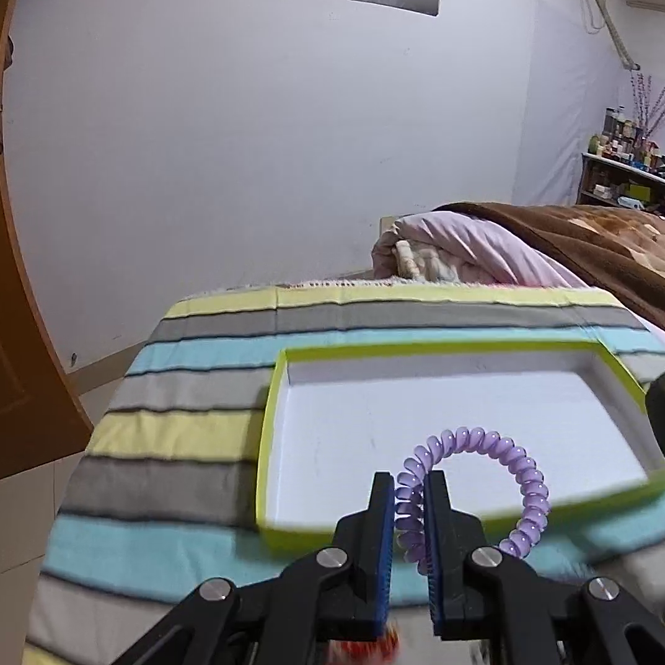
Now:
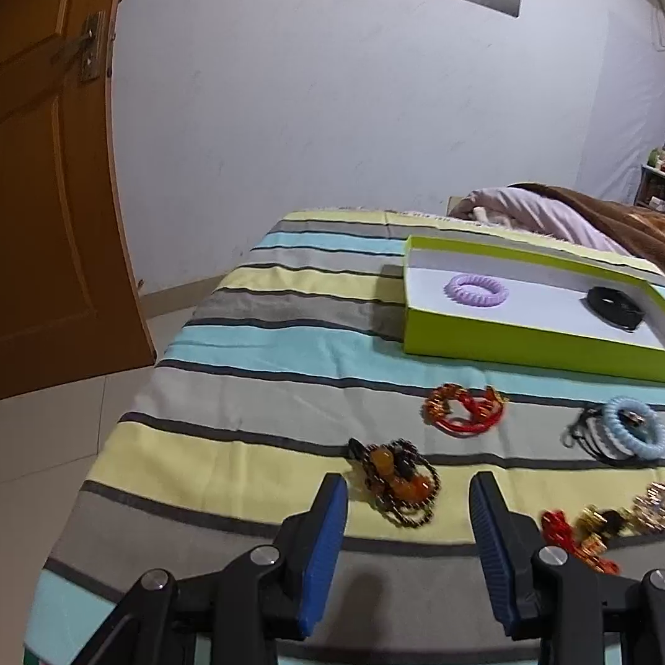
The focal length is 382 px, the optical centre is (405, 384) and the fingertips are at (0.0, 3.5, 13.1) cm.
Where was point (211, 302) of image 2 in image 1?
[78, 477]
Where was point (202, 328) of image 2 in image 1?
[69, 522]
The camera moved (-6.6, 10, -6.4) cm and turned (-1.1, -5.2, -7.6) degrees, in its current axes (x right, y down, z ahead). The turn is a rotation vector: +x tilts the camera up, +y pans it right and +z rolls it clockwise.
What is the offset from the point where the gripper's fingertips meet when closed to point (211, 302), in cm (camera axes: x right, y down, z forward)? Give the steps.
Match in image 1: (78, 477)
Lens distortion: too large to triangulate
Depth ≈ 28.0 cm
Right of the camera ≈ -15.9 cm
Down from the camera ≈ -6.7 cm
Offset = (right, down, depth) - fingertips = (-15.9, -6.7, 28.0) - (0.0, 3.5, 13.1) = (-15.9, -10.2, 14.9) cm
Between the fingers? no
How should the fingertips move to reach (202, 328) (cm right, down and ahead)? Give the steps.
Match in image 1: (69, 522)
Lens distortion: too large to triangulate
Depth ≈ 25.3 cm
Right of the camera ≈ -15.1 cm
Down from the camera ≈ -4.1 cm
Offset = (right, down, depth) - fingertips = (-15.1, -4.1, 25.3) - (0.0, 3.5, 13.1) = (-15.1, -7.6, 12.2) cm
Between the fingers? no
